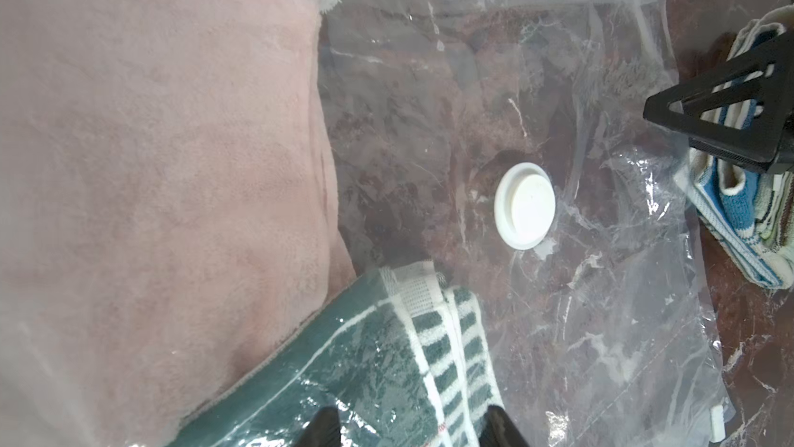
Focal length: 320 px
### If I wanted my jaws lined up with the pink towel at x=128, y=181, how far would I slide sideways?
9.3 cm left

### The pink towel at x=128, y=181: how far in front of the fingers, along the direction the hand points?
3.9 cm

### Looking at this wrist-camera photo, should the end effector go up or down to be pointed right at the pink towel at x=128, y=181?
up

